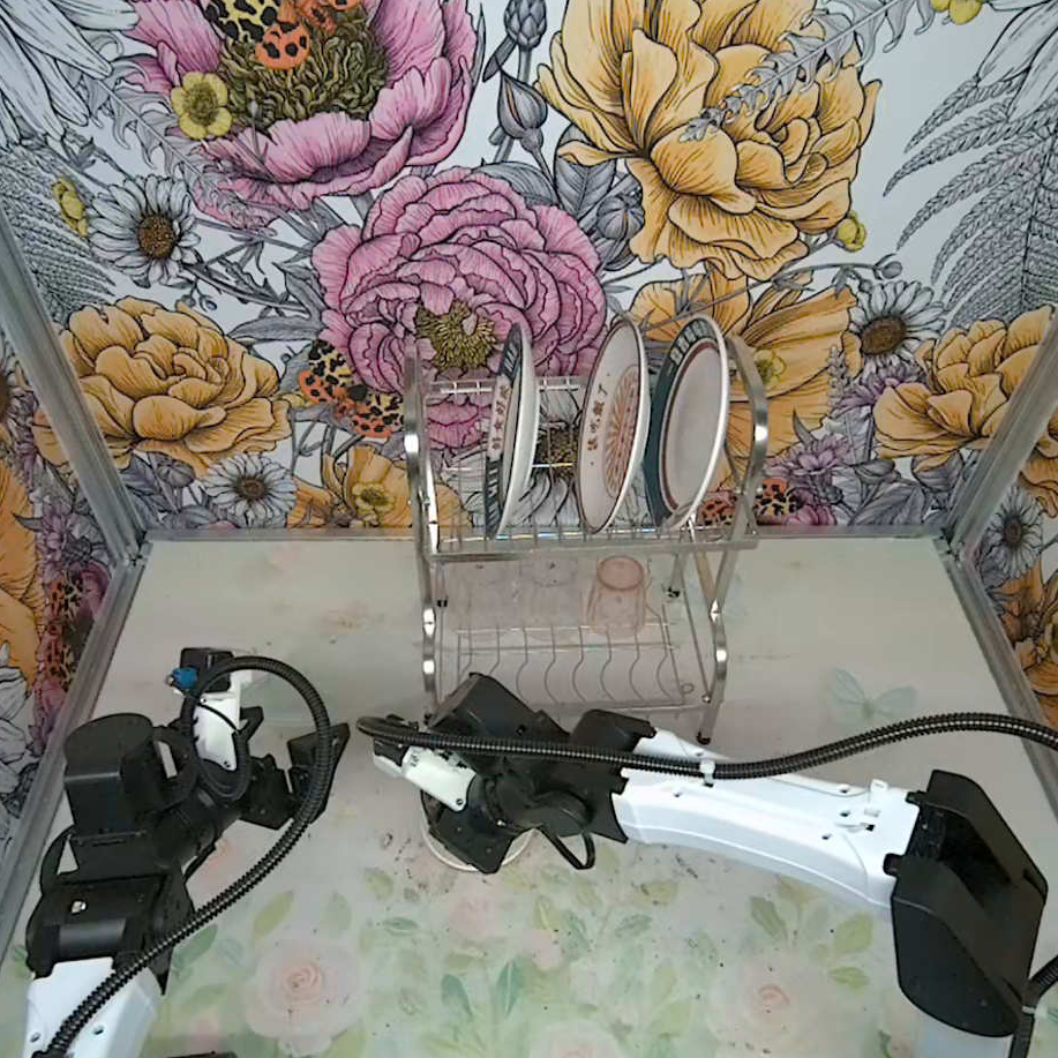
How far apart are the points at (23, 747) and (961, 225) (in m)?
1.215
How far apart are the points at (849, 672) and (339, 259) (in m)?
0.783
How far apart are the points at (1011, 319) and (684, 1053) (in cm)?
90.2
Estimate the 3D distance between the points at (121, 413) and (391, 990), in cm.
79.1
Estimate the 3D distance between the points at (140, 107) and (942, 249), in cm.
86.1
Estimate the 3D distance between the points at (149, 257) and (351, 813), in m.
0.660
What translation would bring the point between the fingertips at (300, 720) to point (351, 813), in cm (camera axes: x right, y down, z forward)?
0.9, 12.7, 19.3
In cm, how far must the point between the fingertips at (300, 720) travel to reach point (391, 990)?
28.6
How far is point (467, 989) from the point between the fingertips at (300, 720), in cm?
30.9
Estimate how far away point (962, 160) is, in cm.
90.4
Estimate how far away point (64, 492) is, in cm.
112.3
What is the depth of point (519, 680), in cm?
103.1
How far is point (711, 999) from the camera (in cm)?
84.0
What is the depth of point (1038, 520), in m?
1.126
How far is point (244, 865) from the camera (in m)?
0.922
